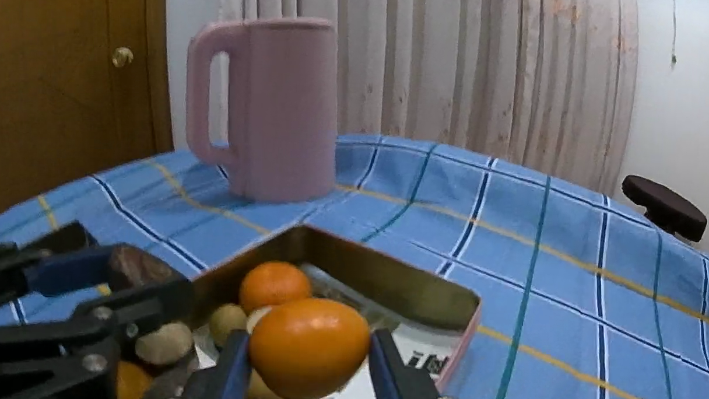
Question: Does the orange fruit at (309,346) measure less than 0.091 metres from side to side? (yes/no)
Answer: Yes

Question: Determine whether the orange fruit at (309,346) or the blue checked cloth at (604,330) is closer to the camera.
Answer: It looks like the orange fruit is nearer.

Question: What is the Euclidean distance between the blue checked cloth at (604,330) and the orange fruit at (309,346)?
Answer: My estimate is 10.7 inches.

